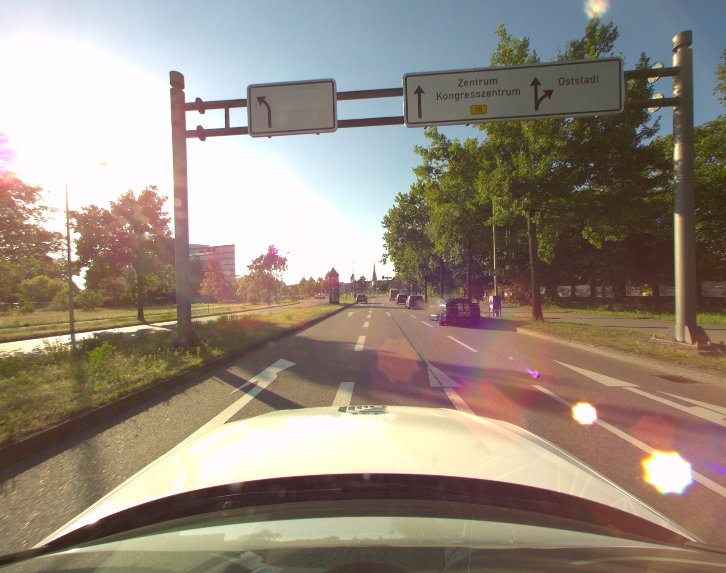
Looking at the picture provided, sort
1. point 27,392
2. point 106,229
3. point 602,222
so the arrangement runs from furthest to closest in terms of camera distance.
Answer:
point 106,229 → point 602,222 → point 27,392

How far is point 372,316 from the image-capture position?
821 inches

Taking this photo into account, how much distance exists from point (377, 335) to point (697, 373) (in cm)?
788

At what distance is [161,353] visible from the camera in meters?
6.18

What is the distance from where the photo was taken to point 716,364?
17.4 ft

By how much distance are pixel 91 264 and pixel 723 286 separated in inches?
1444

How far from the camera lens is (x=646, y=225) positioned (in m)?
11.0

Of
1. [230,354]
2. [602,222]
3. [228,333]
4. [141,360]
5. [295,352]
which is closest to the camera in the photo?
[141,360]

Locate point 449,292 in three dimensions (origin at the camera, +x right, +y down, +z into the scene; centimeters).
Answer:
(1397, 92, 4863)

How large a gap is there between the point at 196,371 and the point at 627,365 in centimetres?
870

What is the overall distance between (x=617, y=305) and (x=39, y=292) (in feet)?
348

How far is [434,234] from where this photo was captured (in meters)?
23.0

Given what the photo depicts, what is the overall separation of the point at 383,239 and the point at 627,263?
21516mm

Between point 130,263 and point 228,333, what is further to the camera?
point 130,263

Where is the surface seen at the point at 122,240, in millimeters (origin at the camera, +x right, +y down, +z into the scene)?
(-17536, -3305, 21581)

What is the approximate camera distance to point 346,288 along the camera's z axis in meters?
75.7

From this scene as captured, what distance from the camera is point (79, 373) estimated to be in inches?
201

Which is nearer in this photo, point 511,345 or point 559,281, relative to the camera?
point 511,345

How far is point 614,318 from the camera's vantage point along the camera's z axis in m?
13.7

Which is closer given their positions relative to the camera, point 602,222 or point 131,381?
point 131,381

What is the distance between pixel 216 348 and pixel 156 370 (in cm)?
233

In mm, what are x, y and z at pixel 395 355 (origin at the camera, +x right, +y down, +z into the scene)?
(794, 1710, 7499)

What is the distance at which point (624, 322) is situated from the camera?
40.1 ft
